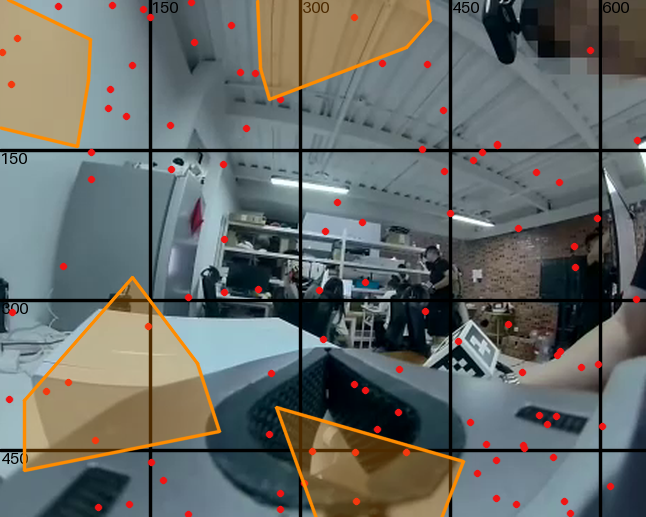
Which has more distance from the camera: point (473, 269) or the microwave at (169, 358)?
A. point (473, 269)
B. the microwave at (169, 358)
A.
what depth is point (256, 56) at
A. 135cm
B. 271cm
A.
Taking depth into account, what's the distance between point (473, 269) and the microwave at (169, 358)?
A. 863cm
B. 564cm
B.
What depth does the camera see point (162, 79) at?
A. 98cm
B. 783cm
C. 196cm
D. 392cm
A.
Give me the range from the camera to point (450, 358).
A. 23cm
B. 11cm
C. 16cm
A.
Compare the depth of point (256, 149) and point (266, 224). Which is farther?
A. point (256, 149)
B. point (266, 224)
B.
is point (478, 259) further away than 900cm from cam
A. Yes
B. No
B.
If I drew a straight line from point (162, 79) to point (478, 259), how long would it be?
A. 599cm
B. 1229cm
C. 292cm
A.
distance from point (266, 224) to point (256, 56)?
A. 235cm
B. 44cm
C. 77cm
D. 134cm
A.
